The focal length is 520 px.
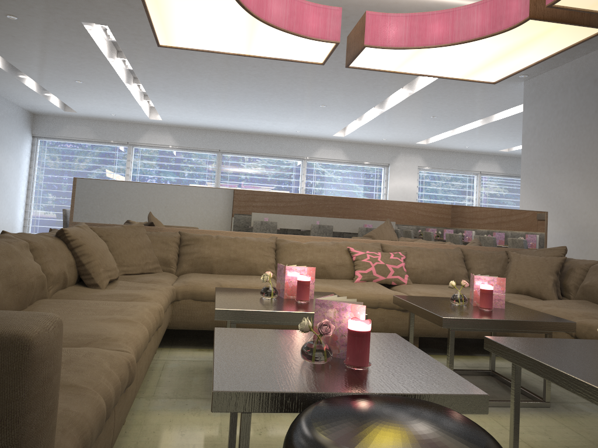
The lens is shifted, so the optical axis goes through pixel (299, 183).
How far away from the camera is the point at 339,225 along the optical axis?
4.03 m

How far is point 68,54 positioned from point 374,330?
469 centimetres

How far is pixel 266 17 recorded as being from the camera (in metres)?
2.90

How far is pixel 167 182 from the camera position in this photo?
10.3m

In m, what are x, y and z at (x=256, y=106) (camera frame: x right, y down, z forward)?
(-0.66, -1.18, 7.91)

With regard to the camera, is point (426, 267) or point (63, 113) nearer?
point (426, 267)

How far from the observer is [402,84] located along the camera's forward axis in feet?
20.3

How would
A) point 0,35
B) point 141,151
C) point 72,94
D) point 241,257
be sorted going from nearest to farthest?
point 241,257
point 0,35
point 72,94
point 141,151

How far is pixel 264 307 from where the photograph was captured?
2245mm

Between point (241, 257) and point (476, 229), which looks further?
point (476, 229)

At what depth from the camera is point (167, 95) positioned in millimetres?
7542

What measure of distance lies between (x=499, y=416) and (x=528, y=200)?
3.68 m

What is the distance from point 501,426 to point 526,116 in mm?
4232

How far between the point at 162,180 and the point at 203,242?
7.05 m

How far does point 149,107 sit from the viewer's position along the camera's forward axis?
9.43 meters

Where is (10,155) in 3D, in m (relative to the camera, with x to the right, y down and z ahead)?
(-4.98, -0.48, 8.89)

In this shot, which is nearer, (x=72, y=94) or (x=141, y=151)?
(x=72, y=94)

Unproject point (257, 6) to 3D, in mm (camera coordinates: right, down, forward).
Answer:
(-226, -974, 2835)

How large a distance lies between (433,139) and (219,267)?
24.4 ft

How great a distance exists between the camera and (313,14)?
123 inches

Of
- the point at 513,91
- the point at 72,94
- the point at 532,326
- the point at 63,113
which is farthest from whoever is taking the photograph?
the point at 63,113

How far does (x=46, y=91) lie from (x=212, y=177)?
3424mm

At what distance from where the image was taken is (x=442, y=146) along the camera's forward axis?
34.7ft
